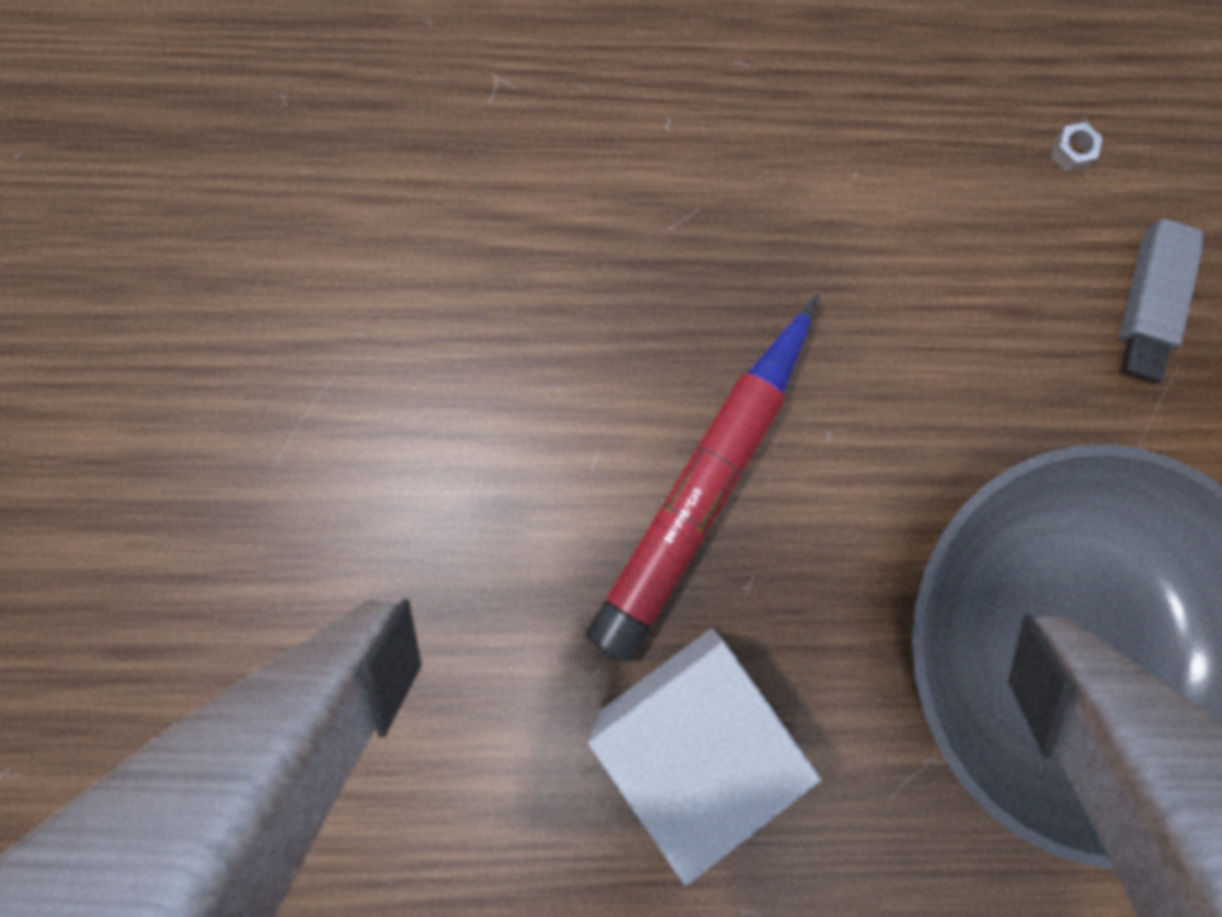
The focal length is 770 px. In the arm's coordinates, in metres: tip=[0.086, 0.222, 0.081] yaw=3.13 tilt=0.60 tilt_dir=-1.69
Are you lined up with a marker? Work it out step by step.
Marker: pixel (697, 497)
Spot straight below the gripper: (688, 608)
Offset right in the image ≈ 0.002 m
Offset up in the image ≈ 0.033 m
Image right, in the arm's axes = (cos(yaw), sin(yaw)) = (cos(3.13), sin(3.13)) = (-1.000, 0.012)
Image up, in the arm's axes = (-sin(yaw), cos(yaw)) = (-0.012, -1.000)
Move = offset right × image right + offset up × image up = 0.002 × (-1.000, 0.012) + 0.033 × (-0.012, -1.000) = (-0.002, -0.033) m
New position = tip + move = (0.086, 0.222) + (-0.002, -0.033) = (0.084, 0.189) m
Distance to move = √((-0.002)² + (-0.033)²) = 0.033 m
Lined up (within 0.02 m)? 0.033 ≥ 0.02, so no
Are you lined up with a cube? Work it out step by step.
Cube: pixel (699, 755)
Spot straight below the gripper: (688, 608)
Offset right in the image ≈ 0.002 m
Offset up in the image ≈ -0.033 m
Image right, in the arm's axes = (cos(yaw), sin(yaw)) = (cos(3.13), sin(3.13)) = (-1.000, 0.012)
Image up, in the arm's axes = (-sin(yaw), cos(yaw)) = (-0.012, -1.000)
Move = offset right × image right + offset up × image up = 0.002 × (-1.000, 0.012) + (-0.033) × (-0.012, -1.000) = (-0.002, 0.033) m
New position = tip + move = (0.086, 0.222) + (-0.002, 0.033) = (0.084, 0.255) m
Distance to move = √((-0.002)² + 0.033²) = 0.033 m
Lined up (within 0.02 m)? 0.033 ≥ 0.02, so no
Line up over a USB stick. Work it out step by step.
USB stick: pixel (1159, 298)
Spot straight below the gripper: (688, 608)
Offset right in the image ≈ 0.147 m
Offset up in the image ≈ 0.101 m
Image right, in the arm's axes = (cos(yaw), sin(yaw)) = (cos(3.13), sin(3.13)) = (-1.000, 0.012)
Image up, in the arm's axes = (-sin(yaw), cos(yaw)) = (-0.012, -1.000)
Move = offset right × image right + offset up × image up = 0.147 × (-1.000, 0.012) + 0.101 × (-0.012, -1.000) = (-0.148, -0.099) m
New position = tip + move = (0.086, 0.222) + (-0.148, -0.099) = (-0.062, 0.123) m
Distance to move = √((-0.148)² + (-0.099)²) = 0.178 m
Lined up before moving (within 0.02 m)? 0.178 ≥ 0.02, so no
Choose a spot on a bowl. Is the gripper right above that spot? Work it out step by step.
Bowl: pixel (1129, 587)
Spot straight below the gripper: (688, 608)
Offset right in the image ≈ 0.137 m
Offset up in the image ≈ 0.011 m
Image right, in the arm's axes = (cos(yaw), sin(yaw)) = (cos(3.13), sin(3.13)) = (-1.000, 0.012)
Image up, in the arm's axes = (-sin(yaw), cos(yaw)) = (-0.012, -1.000)
Move = offset right × image right + offset up × image up = 0.137 × (-1.000, 0.012) + 0.011 × (-0.012, -1.000) = (-0.137, -0.009) m
New position = tip + move = (0.086, 0.222) + (-0.137, -0.009) = (-0.051, 0.213) m
Distance to move = √((-0.137)² + (-0.009)²) = 0.137 m
Lined up (within 0.02 m)? 0.137 ≥ 0.02, so no
